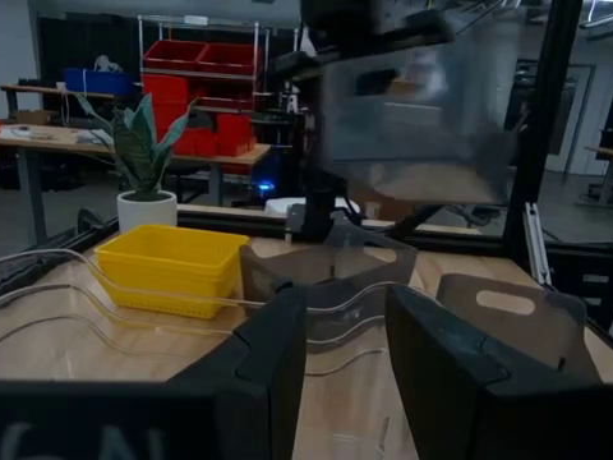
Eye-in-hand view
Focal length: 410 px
how far away is the spot at pixel column 120, row 265 from the camera in this shot
About 0.48 m
For this image, determine the depth of the spot at pixel column 257, row 352.
About 0.07 m
So is the spot at pixel column 153, row 60 further from the camera than 1.2 m, would you say?
Yes
Please tell me the depth of the spot at pixel column 181, row 217 as seen from the camera.
About 0.81 m
How far back from the lens is the spot at pixel column 585, row 168?
About 4.70 m
The spot at pixel column 235, row 102 or the spot at pixel column 83, row 187, farther from camera?
The spot at pixel column 83, row 187
How much is the distance from the spot at pixel column 181, row 217 to the spot at pixel column 235, row 102?
About 2.41 m
